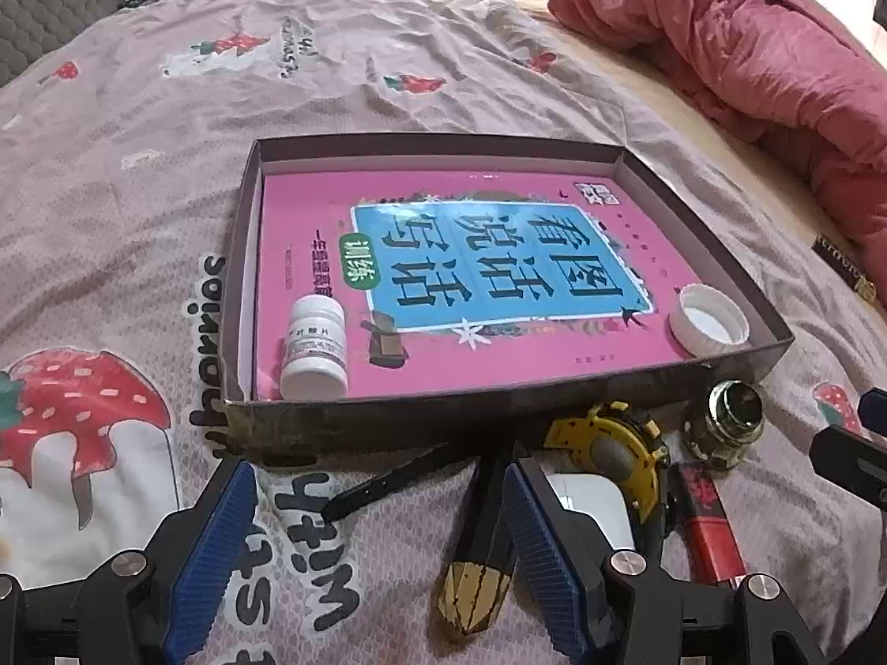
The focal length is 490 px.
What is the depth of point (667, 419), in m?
0.217
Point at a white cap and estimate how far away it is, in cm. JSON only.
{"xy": [727, 330], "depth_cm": 24.3}
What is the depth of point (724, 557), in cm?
15.3
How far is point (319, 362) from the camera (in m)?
0.184
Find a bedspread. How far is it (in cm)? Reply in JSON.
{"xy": [753, 45], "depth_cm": 49.1}
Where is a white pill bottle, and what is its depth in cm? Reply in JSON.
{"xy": [314, 362], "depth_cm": 18.4}
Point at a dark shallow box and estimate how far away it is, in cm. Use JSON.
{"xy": [372, 423], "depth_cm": 18.1}
